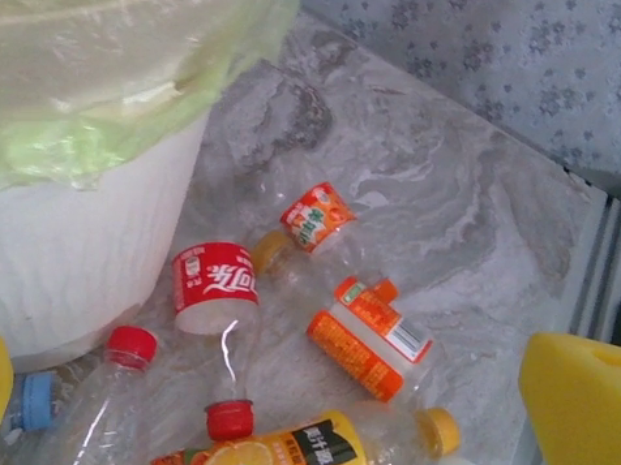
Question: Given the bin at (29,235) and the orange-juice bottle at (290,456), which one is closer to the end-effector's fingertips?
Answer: the bin

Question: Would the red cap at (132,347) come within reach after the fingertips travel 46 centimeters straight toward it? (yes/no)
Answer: yes

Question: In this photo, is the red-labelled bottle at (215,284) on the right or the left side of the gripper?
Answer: left

